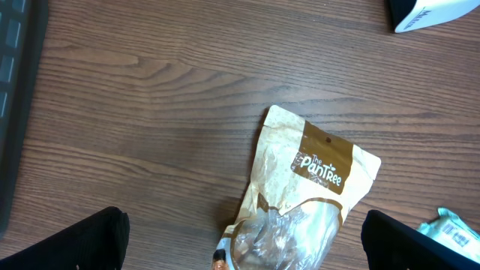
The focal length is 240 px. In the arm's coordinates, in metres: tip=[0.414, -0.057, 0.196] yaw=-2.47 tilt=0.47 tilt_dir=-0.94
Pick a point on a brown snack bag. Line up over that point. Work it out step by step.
Brown snack bag: at (313, 171)
Where the gripper would land: (236, 166)
Offset right in the image ≈ 0.083 m
Offset up in the image ≈ -0.001 m
Image right, in the arm's axes = (cos(yaw), sin(yaw)) = (cos(-2.47), sin(-2.47)) = (-0.783, -0.622)
Image up, in the arm's axes = (-sin(yaw), cos(yaw)) = (0.622, -0.783)
Move = offset right × image right + offset up × image up = 0.083 × (-0.783, -0.622) + (-0.001) × (0.622, -0.783) = (-0.066, -0.051) m
New position = tip + move = (0.414, -0.057) + (-0.066, -0.051) = (0.348, -0.108) m
Distance to move = √((-0.066)² + (-0.051)²) = 0.083 m
Lined up already (within 0.02 m)? 0.083 ≥ 0.02, so no
